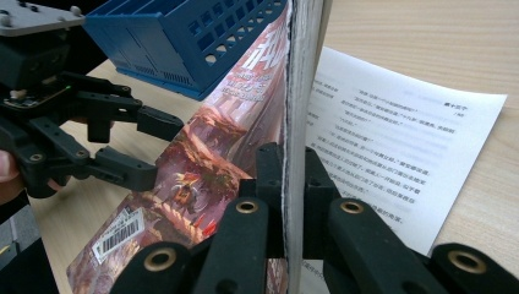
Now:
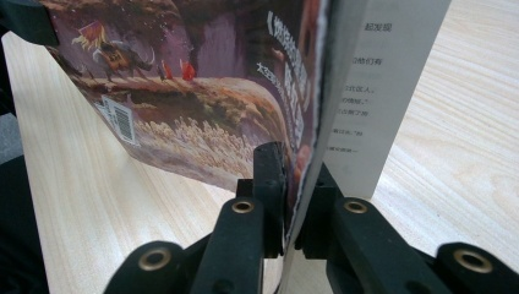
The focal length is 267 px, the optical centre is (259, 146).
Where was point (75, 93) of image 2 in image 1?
hidden
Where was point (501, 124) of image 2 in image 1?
[457, 69]
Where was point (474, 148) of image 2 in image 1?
[437, 98]
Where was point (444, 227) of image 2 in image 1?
[425, 178]
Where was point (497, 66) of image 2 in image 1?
[442, 20]
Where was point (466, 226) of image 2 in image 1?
[446, 171]
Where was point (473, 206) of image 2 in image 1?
[448, 151]
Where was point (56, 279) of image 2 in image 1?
out of view
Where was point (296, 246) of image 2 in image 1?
on the gripper
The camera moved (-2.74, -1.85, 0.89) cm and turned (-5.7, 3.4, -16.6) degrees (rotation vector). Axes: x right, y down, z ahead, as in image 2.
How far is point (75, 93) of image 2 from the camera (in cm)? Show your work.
Same point in image 1: hidden, so can't triangulate
Depth by eye: about 27.8 cm
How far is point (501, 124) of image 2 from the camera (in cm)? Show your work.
Same point in image 1: (457, 69)
Lens distortion: small
Without the rotation = (457, 69) rotated by (5.7, -3.4, 16.6) degrees = (455, 101)
Shift in x = 455 - 501 = -46 px
Pixels from centre = 455 - 259 = 196 px
Depth = (focal length * move right - pixels from centre * move ahead) / shift = (267 * (-2.74) - 196 * 0.89) / (-46) = (-731.58 - 174.44) / (-46) = -906.02 / (-46) = 19.7 cm
